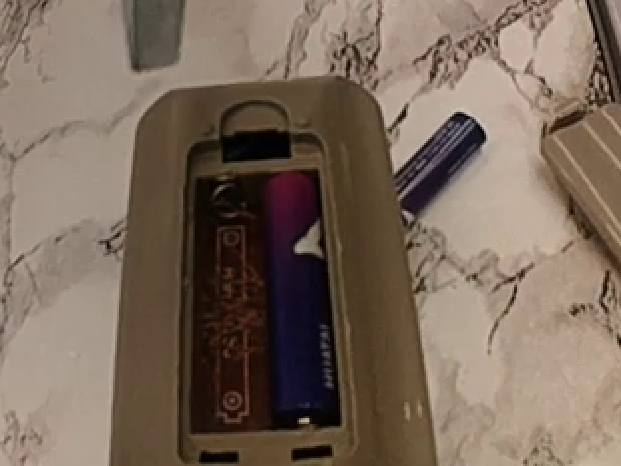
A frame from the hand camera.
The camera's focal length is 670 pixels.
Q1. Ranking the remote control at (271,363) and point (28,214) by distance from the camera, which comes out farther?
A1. Point (28,214).

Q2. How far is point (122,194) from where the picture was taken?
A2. 18.2 cm.

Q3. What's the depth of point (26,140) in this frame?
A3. 20.6 cm.

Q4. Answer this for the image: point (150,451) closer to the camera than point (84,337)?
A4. Yes.

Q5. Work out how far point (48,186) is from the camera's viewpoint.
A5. 19.3 cm.

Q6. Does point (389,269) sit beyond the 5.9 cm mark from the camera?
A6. Yes.

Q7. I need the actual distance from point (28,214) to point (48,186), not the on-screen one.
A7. 1.1 cm.

